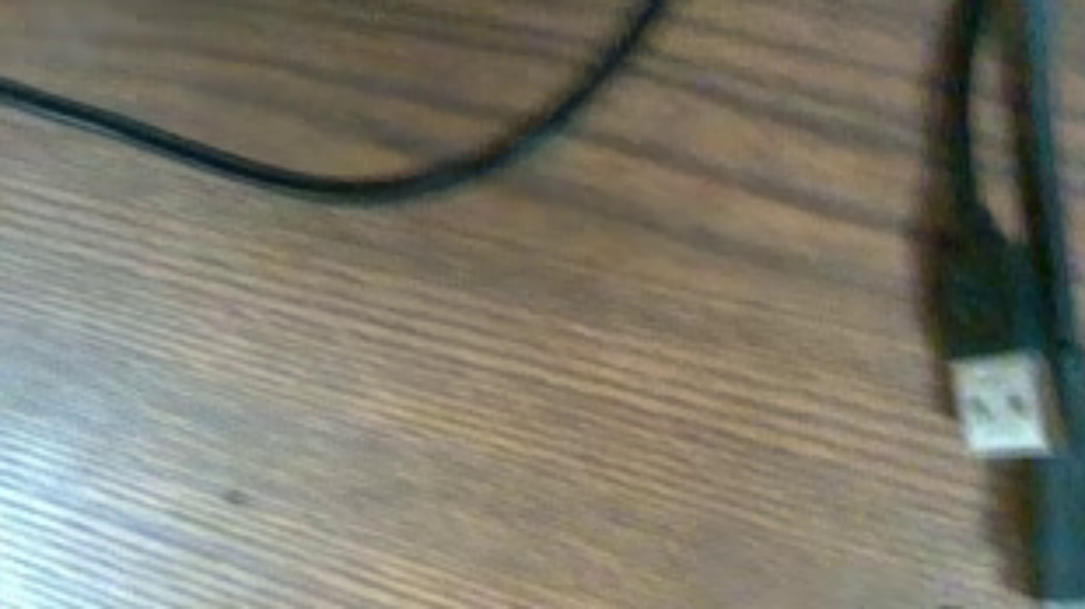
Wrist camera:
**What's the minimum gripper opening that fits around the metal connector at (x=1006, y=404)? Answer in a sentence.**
The true width of the metal connector at (x=1006, y=404) is 1.2 centimetres.

